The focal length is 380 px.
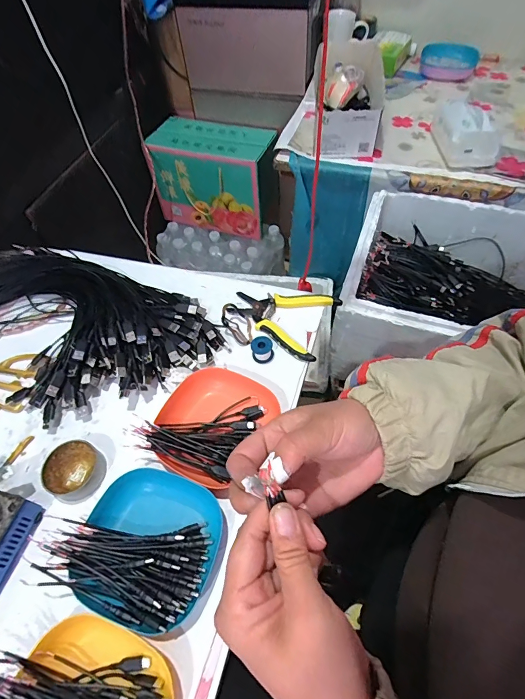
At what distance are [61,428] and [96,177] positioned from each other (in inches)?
23.39

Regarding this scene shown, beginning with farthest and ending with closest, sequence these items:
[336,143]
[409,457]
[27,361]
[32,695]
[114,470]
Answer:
[336,143]
[27,361]
[114,470]
[32,695]
[409,457]

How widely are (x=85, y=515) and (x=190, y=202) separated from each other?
883mm

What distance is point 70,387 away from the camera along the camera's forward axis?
1.579 ft

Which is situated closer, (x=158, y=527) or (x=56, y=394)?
(x=158, y=527)

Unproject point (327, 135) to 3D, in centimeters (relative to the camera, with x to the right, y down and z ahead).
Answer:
(12.5, -41.5, 72.8)

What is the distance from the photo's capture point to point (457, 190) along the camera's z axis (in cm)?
71.2

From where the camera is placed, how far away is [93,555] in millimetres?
372

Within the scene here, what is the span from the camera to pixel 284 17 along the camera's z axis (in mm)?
770

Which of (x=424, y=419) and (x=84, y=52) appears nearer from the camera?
(x=424, y=419)

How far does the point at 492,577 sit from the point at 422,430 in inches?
3.69

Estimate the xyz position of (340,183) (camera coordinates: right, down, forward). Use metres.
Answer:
(0.161, -0.342, 0.771)

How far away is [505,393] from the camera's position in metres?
0.30

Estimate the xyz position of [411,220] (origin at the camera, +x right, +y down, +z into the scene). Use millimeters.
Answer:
(307, -266, 774)

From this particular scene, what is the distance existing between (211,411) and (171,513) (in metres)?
0.12

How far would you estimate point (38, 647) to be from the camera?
0.34 m

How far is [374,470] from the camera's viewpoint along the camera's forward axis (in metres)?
0.28

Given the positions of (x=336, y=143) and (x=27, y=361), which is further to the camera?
(x=336, y=143)

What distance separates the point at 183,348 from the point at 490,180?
2.126ft

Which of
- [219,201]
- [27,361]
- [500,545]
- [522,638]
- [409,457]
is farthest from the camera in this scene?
[219,201]

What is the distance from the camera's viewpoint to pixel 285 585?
0.21 m

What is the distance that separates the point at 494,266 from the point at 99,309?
2.454 feet

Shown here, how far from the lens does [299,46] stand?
812 mm
